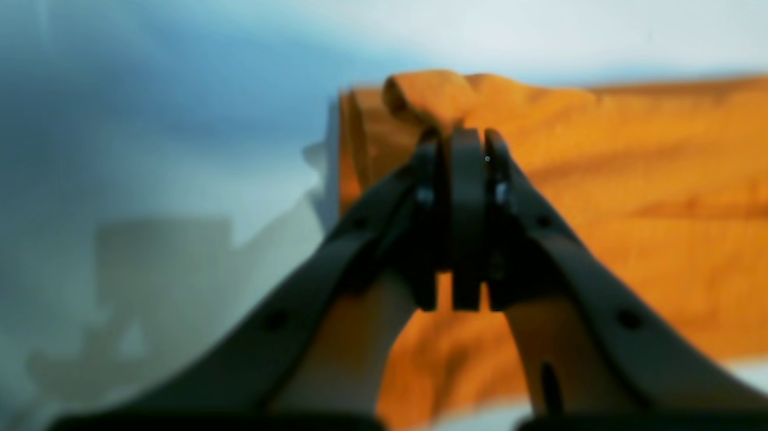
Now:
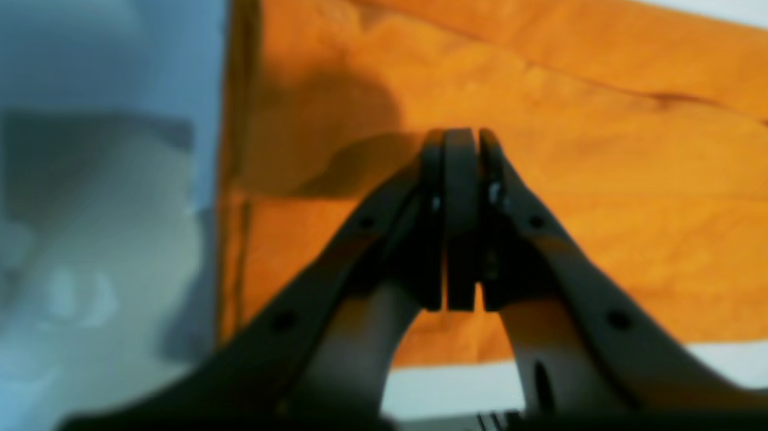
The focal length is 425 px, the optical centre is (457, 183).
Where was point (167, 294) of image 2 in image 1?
hidden
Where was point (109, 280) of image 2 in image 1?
hidden
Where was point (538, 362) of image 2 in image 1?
on the gripper
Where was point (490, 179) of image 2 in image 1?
on the gripper
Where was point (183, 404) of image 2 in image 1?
on the gripper
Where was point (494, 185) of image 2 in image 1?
on the gripper
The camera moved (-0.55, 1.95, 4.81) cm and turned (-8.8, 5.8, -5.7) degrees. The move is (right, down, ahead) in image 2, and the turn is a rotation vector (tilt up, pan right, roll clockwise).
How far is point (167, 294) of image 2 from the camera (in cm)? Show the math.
Same point in image 1: hidden, so can't triangulate
Depth by eye: about 14.3 cm
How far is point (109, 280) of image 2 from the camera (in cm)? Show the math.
Same point in image 1: hidden, so can't triangulate
Depth by eye: about 13.7 cm
